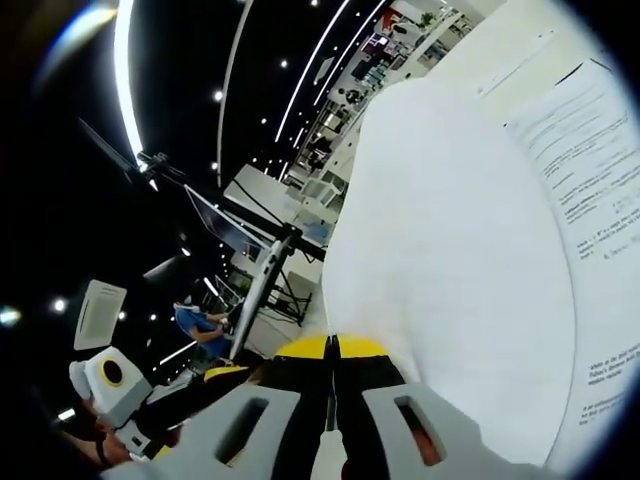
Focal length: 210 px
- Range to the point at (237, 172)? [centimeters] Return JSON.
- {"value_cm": 463}
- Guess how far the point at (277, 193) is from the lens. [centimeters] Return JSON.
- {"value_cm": 448}
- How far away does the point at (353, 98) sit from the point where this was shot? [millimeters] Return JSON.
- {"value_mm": 4412}
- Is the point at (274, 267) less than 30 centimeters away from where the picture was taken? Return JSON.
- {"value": false}
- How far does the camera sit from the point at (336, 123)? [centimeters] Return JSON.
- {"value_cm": 501}
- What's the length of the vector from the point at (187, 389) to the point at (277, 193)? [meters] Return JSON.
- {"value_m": 4.63}
